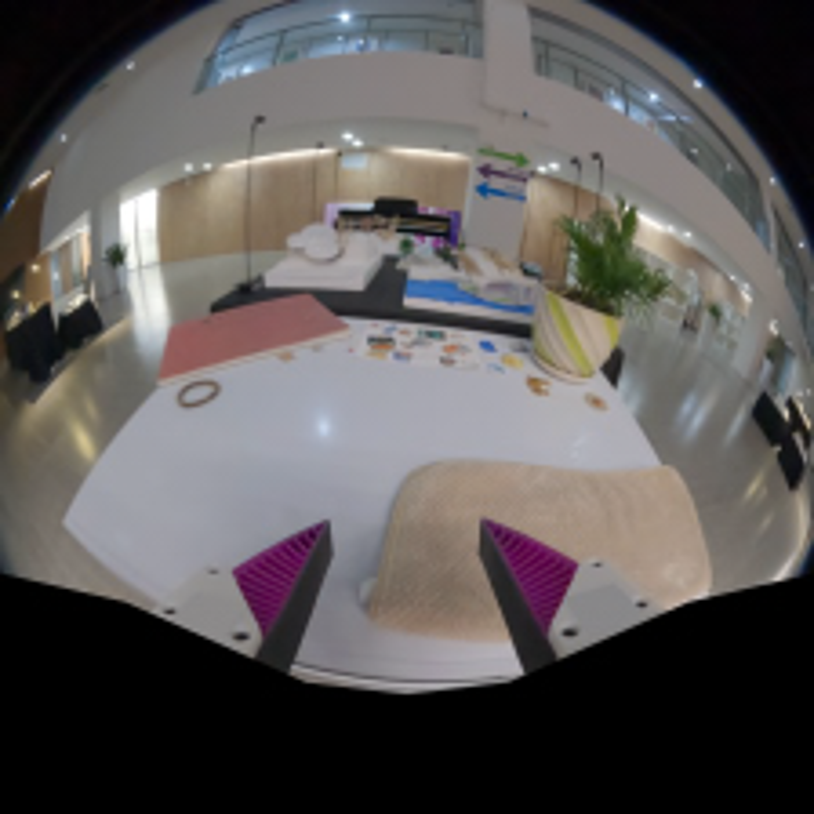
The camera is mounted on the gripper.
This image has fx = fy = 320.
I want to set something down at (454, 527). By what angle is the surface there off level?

4 degrees.

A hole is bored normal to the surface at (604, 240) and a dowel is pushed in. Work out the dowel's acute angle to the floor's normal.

35 degrees.

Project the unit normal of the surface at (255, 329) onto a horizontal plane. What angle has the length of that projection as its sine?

1 degree.

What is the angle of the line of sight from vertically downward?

53 degrees.

